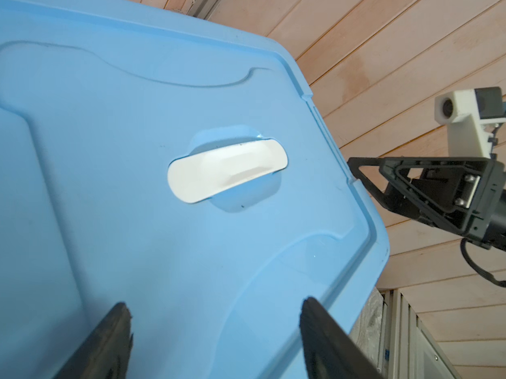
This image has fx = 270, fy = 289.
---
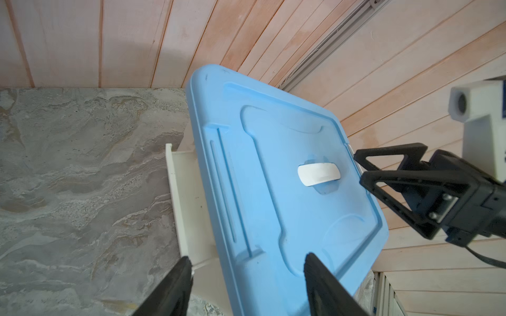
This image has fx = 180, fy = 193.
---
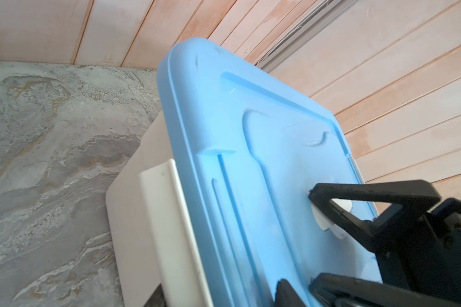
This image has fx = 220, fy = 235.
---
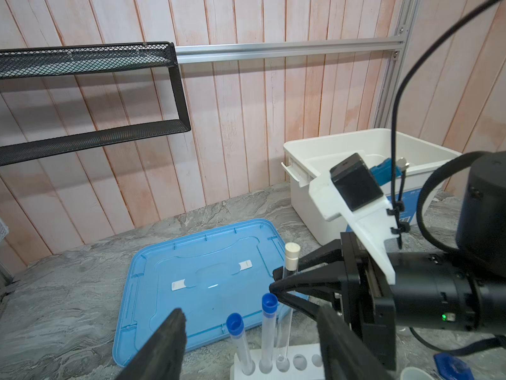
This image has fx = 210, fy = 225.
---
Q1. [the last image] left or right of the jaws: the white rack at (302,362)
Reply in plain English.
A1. Confirmed: right.

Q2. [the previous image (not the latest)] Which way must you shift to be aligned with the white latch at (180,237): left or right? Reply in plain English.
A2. Left for the white latch at (180,237).

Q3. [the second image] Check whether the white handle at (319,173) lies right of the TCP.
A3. yes

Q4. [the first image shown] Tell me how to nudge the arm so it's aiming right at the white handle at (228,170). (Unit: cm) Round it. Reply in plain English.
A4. Approximately 1 cm to the right and 1 cm up.

